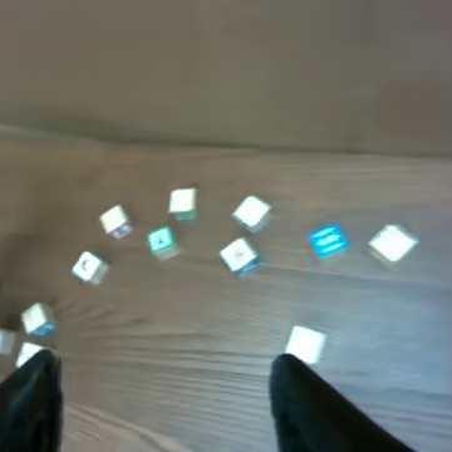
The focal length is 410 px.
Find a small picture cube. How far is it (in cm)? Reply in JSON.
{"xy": [250, 214], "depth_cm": 49.0}
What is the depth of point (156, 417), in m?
0.47
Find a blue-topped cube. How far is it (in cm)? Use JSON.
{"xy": [328, 240], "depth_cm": 44.4}
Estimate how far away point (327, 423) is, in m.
0.06
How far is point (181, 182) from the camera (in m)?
0.58
